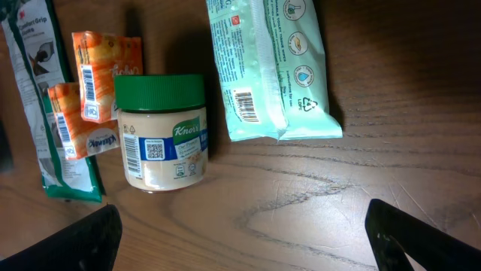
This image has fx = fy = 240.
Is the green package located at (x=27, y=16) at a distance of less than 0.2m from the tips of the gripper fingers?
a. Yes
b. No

b. No

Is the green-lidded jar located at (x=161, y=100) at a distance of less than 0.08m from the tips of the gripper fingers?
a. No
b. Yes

a. No

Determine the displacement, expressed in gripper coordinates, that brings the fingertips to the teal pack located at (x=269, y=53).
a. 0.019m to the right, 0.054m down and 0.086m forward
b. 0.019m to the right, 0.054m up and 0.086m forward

b. 0.019m to the right, 0.054m up and 0.086m forward

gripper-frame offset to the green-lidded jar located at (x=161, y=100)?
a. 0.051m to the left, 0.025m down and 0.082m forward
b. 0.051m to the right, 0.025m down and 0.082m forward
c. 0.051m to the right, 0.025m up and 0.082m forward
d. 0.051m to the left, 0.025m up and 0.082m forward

d. 0.051m to the left, 0.025m up and 0.082m forward

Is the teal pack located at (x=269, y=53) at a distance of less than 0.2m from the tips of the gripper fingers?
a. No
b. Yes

b. Yes

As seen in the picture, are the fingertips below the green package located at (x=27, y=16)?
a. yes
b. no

a. yes

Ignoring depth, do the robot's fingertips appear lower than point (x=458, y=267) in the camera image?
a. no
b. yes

a. no

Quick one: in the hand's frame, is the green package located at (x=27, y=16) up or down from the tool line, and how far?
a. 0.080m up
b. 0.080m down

a. 0.080m up

